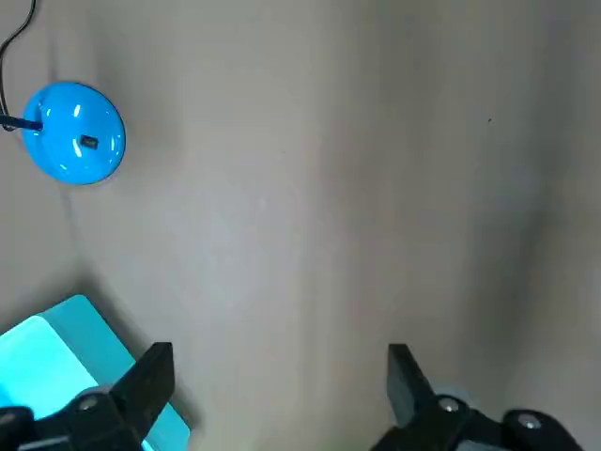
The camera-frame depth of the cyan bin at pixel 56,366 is 0.58 m.
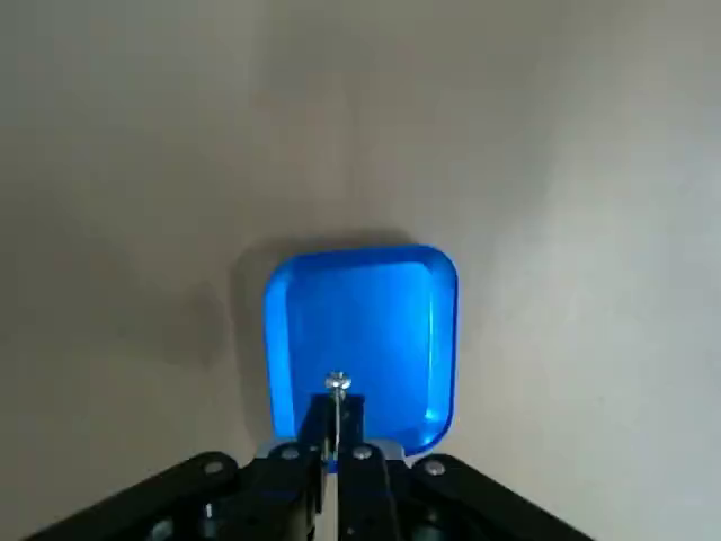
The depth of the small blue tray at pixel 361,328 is 0.20 m.
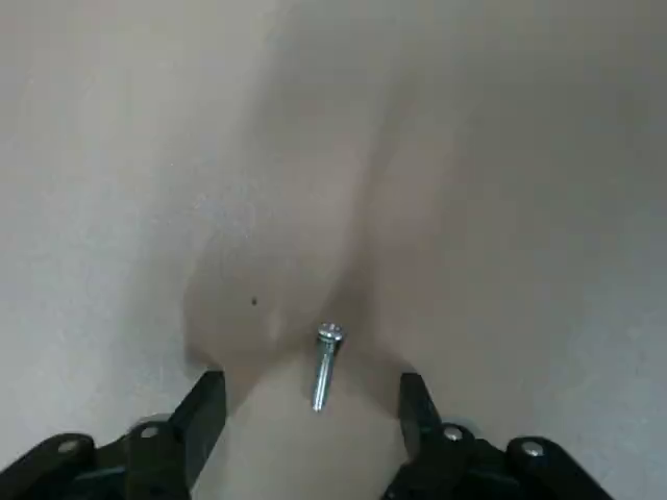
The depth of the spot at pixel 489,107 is 0.13 m.
